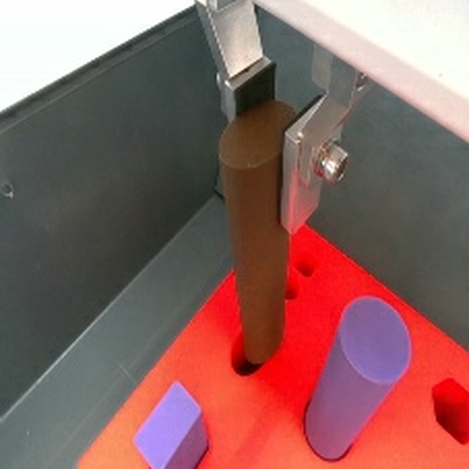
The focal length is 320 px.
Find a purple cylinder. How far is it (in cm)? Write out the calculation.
Location: (370, 354)
Edge pixels: (324, 368), (388, 392)
Apparent span = sqrt((388 - 324)**2 + (392 - 368)**2) = 68 px
Actual span ~ 3.3 cm
Depth = focal length * actual span / apparent span = 320 * 3.3 / 68 = 15.5 cm
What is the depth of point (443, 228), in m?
0.286
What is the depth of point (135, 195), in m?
0.311
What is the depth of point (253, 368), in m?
0.281
